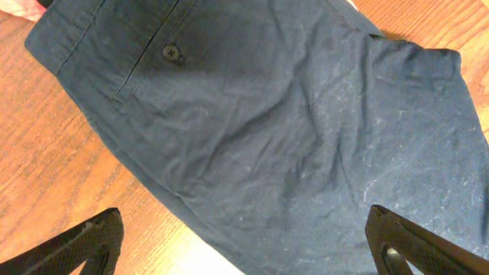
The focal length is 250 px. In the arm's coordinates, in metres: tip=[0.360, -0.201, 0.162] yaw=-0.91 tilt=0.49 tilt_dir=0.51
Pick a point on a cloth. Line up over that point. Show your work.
Cloth: pixel (283, 119)
Where the gripper would land: (230, 179)
Offset right in the image ≈ 0.051 m
Offset up in the image ≈ 0.061 m
Image right, in the arm's axes = (cos(yaw), sin(yaw)) = (cos(-0.91), sin(-0.91)) = (0.614, -0.790)
Image up, in the arm's axes = (-sin(yaw), cos(yaw)) = (0.790, 0.614)
Move = offset right × image right + offset up × image up = 0.051 × (0.614, -0.790) + 0.061 × (0.790, 0.614) = (0.080, -0.003) m
New position = tip + move = (0.360, -0.201) + (0.080, -0.003) = (0.440, -0.204) m
Distance to move = √(0.080² + (-0.003)²) = 0.080 m
Lined up before moving (within 0.02 m)? 0.080 ≥ 0.02, so no
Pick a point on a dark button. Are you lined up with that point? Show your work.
Dark button: pixel (170, 50)
Where the gripper would land: (230, 179)
Offset right in the image ≈ -0.059 m
Offset up in the image ≈ 0.124 m
Image right, in the arm's axes = (cos(yaw), sin(yaw)) = (cos(-0.91), sin(-0.91)) = (0.614, -0.790)
Image up, in the arm's axes = (-sin(yaw), cos(yaw)) = (0.790, 0.614)
Move = offset right × image right + offset up × image up = -0.059 × (0.614, -0.790) + 0.124 × (0.790, 0.614) = (0.062, 0.123) m
New position = tip + move = (0.360, -0.201) + (0.062, 0.123) = (0.422, -0.078) m
Distance to move = √(0.062² + 0.123²) = 0.138 m
Lined up (within 0.02 m)? 0.138 ≥ 0.02, so no
